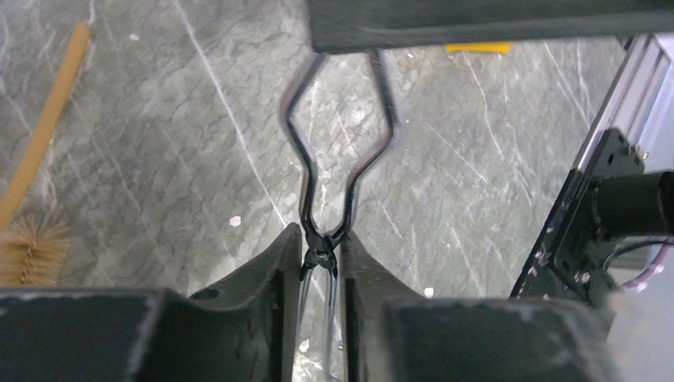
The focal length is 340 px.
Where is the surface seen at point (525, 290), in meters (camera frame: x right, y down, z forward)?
(0.175, 0.090, 0.313)

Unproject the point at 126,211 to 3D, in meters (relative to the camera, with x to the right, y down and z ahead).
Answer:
(-0.122, 0.011, 0.199)

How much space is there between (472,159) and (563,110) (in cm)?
15.2

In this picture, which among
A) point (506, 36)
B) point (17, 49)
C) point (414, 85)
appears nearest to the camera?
point (506, 36)

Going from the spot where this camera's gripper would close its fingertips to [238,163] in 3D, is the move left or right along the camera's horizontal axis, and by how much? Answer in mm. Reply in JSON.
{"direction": "left", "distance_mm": 59}

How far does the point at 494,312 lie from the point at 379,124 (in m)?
0.252

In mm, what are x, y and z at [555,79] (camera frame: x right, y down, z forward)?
(242, -125, 374)

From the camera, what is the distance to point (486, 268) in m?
0.299

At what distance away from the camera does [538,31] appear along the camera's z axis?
0.064 meters

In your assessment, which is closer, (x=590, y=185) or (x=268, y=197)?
(x=268, y=197)

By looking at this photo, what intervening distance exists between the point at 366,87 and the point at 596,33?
0.730ft

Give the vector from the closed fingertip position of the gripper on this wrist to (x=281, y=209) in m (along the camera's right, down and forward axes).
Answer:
(-0.031, -0.006, 0.086)

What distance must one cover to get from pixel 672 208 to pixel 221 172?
37.7cm

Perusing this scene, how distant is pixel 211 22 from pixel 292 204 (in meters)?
0.137

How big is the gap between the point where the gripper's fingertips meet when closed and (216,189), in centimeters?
10.2

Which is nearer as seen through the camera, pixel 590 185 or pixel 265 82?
pixel 265 82

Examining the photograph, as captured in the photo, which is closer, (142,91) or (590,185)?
(142,91)

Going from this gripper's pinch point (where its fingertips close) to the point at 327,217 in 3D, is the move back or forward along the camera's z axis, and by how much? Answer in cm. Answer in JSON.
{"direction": "forward", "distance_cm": 9.8}

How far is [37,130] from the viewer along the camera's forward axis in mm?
185

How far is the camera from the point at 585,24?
0.061 m

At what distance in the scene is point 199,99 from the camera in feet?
0.734

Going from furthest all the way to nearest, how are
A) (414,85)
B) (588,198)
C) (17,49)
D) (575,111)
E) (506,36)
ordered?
(575,111)
(588,198)
(414,85)
(17,49)
(506,36)

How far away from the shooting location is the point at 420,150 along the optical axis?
28.8 centimetres

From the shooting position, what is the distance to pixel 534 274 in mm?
320

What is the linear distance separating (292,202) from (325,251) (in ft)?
0.432

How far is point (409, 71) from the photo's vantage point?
29.5 cm

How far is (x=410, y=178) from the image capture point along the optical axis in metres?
0.280
